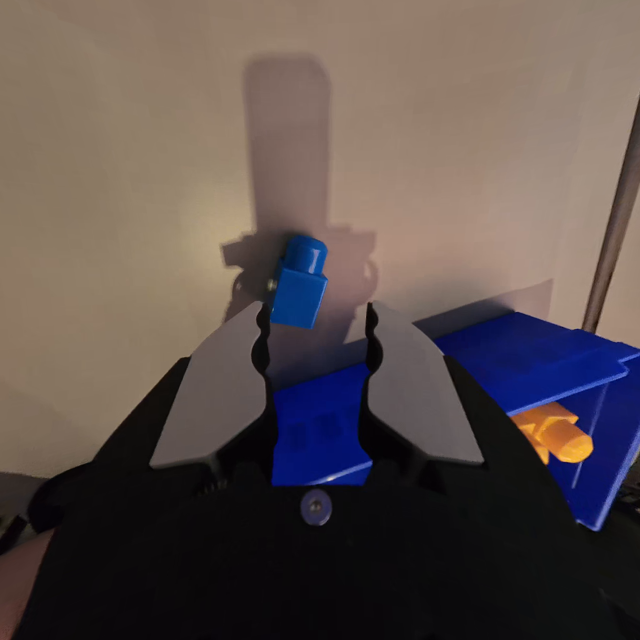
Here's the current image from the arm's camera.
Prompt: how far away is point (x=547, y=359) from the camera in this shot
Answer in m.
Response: 0.186 meters

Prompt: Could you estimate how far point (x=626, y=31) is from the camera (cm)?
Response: 17.6 centimeters

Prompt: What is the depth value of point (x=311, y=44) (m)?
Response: 0.148 meters

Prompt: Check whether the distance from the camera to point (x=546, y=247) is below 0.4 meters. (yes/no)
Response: Yes

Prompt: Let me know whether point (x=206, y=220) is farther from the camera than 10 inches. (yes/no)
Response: No

